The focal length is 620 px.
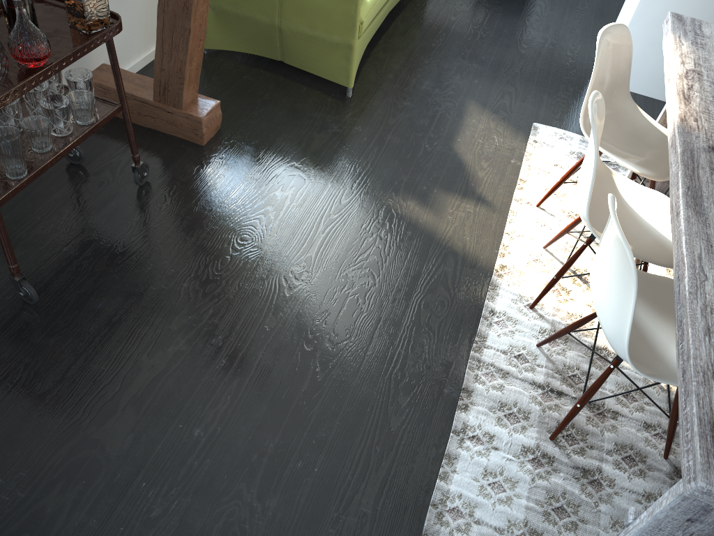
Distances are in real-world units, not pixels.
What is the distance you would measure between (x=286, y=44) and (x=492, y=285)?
178 cm

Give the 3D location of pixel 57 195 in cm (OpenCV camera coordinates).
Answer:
(-122, -30, 252)

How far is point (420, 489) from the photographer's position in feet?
6.10

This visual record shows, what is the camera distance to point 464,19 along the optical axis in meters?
4.30

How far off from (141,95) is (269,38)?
2.80 feet

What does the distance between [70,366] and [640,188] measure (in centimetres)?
214

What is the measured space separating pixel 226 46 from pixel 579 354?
8.16 feet

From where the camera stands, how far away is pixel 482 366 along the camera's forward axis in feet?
7.23

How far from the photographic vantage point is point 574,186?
121 inches

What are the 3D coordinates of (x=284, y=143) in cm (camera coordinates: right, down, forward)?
(-35, -60, 299)

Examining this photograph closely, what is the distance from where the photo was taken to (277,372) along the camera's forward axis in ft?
6.81

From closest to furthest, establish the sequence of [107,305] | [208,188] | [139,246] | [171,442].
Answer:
[171,442] < [107,305] < [139,246] < [208,188]

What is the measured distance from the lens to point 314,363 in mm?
2122

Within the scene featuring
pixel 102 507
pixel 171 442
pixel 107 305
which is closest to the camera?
pixel 102 507

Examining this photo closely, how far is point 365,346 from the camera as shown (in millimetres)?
2203

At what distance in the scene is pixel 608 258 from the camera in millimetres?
1718

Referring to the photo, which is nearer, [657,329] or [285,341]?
[657,329]

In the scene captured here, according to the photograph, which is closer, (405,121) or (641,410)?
(641,410)

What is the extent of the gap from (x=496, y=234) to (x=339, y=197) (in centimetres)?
72

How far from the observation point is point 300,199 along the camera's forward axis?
2.71 metres

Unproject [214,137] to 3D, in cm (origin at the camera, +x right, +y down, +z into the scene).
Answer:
(-68, -62, 294)

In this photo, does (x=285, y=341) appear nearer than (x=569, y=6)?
Yes

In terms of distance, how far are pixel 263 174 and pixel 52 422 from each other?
1388mm
